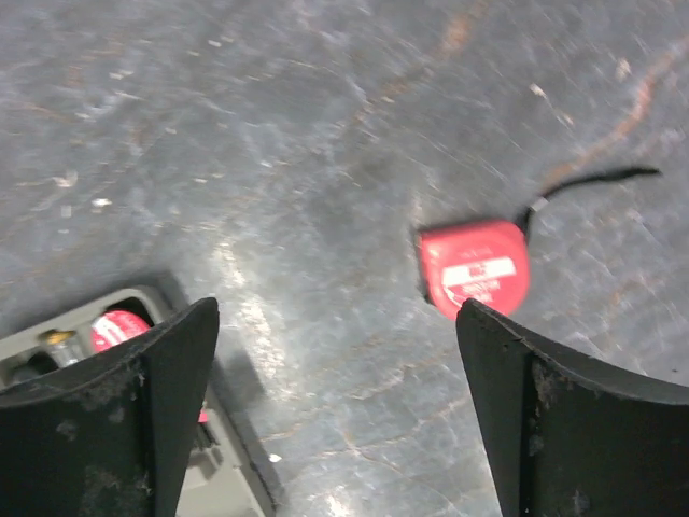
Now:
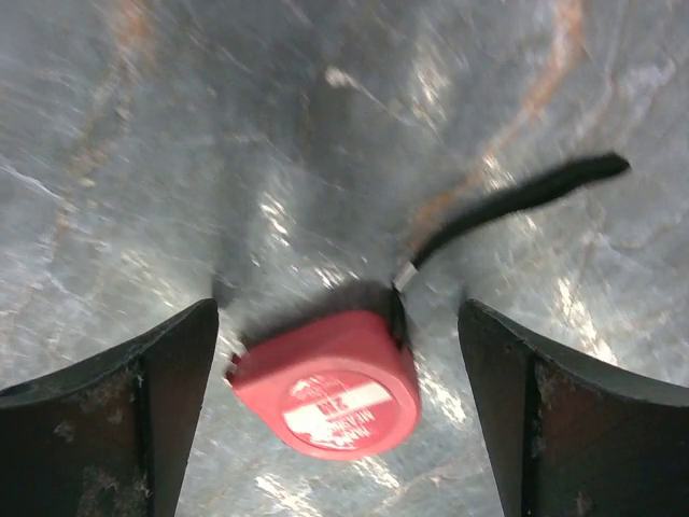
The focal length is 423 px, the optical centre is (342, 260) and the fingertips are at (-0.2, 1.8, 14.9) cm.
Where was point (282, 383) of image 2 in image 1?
[455, 245]
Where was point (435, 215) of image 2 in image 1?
[558, 176]
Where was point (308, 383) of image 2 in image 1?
[470, 249]
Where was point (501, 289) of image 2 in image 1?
[580, 233]
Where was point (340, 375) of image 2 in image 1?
[492, 247]
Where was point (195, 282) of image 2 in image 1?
[413, 178]
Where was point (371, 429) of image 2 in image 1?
[495, 296]
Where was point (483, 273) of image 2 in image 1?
[574, 219]
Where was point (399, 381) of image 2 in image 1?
[523, 263]
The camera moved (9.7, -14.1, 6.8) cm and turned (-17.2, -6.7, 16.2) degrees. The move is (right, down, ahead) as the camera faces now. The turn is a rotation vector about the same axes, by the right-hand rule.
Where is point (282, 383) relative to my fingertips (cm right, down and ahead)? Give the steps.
In image 1: (455, 245)
Lens distortion: small
Corrected for the turn = (455, 245) rotated by (17.2, 6.7, -16.2) degrees = (491, 68)
Shift in y = 68 − 383 = -315 px
Pixels from centre = 68 − 260 = -192 px
Depth = (focal length × move down − pixels from centre × move ahead) ÷ shift = (423 × (-14.1) − (-192) × 6.8) ÷ (-315) = (-5964.3 − (-1305.6)) ÷ (-315) = -4658.7 ÷ (-315) = 14.8 cm
Right of the camera = (x − centre x) × depth ÷ focal length = (282 − 342) × 14.8 ÷ 423 = -2.1 cm
Down from the camera = (y − centre y) × depth ÷ focal length = (383 − 260) × 14.8 ÷ 423 = 4.3 cm
From the fingertips = (right, down, depth) − fingertips = (-2.1, 4.3, 14.8) − (-0.2, 1.8, 14.9) = (-1.9, 2.5, -0.1) cm
Between the fingers? maybe
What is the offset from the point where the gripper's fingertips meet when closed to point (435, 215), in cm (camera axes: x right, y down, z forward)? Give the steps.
In image 1: (558, 176)
Lens distortion: small
Corrected for the turn = (558, 176) rotated by (17.2, 6.7, -16.2) degrees = (602, -62)
Shift in y = -62 − 215 = -277 px
Pixels from centre = -62 − 260 = -322 px
Depth = (focal length × move down − pixels from centre × move ahead) ÷ shift = (423 × (-14.1) − (-322) × 6.8) ÷ (-277) = (-5964.3 − (-2189.6)) ÷ (-277) = -3774.7 ÷ (-277) = 13.6 cm
Right of the camera = (x − centre x) × depth ÷ focal length = (435 − 342) × 13.6 ÷ 423 = 3.0 cm
Down from the camera = (y − centre y) × depth ÷ focal length = (215 − 260) × 13.6 ÷ 423 = -1.4 cm
From the fingertips = (right, down, depth) − fingertips = (3.0, -1.4, 13.6) − (-0.2, 1.8, 14.9) = (3.2, -3.2, -1.3) cm
Between the fingers? no
